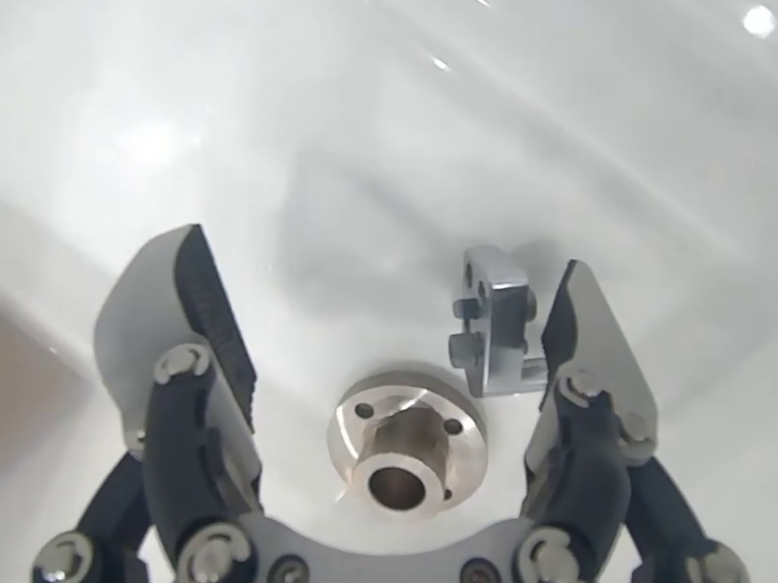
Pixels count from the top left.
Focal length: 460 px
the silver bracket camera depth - 117 millimetres
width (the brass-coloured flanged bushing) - 57 millimetres
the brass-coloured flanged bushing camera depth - 144 millimetres
